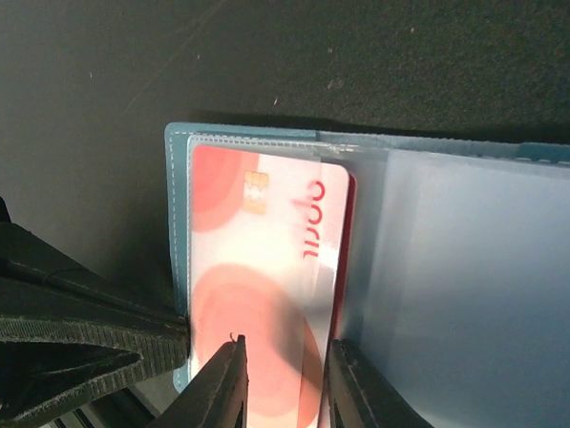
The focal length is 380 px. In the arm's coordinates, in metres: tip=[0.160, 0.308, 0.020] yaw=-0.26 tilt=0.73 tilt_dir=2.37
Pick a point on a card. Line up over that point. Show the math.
Card: at (266, 212)
Where the gripper would land: (295, 355)
Gap right in the picture: about -0.008 m
Gap up in the picture: about 0.038 m
Picture right, in the arm's axes = (cos(yaw), sin(yaw)) = (cos(-0.26), sin(-0.26)) = (0.966, -0.257)
Picture up, in the arm's axes = (-sin(yaw), cos(yaw)) = (0.257, 0.966)
Move = gap right * picture right + gap up * picture up = -0.008 * (0.966, -0.257) + 0.038 * (0.257, 0.966) = (0.002, 0.039) m
New position = tip + move = (0.160, 0.308) + (0.002, 0.039) = (0.162, 0.347) m
Distance to move = sqrt(0.002^2 + 0.039^2) = 0.039 m
Lined up to begin with (within 0.02 m)? 0.039 >= 0.02, so no
